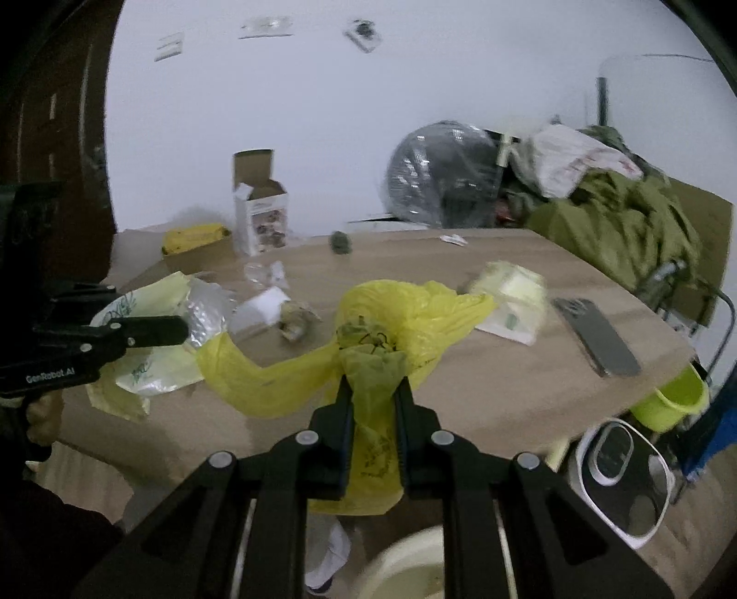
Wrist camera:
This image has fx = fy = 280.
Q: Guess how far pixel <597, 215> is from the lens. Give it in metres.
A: 0.527 metres
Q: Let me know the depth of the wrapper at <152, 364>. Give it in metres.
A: 0.148 metres
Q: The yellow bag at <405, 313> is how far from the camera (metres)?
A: 0.130 metres
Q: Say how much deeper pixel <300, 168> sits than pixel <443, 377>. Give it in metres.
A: 0.498 metres
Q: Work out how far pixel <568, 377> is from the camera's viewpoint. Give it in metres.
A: 0.240 metres
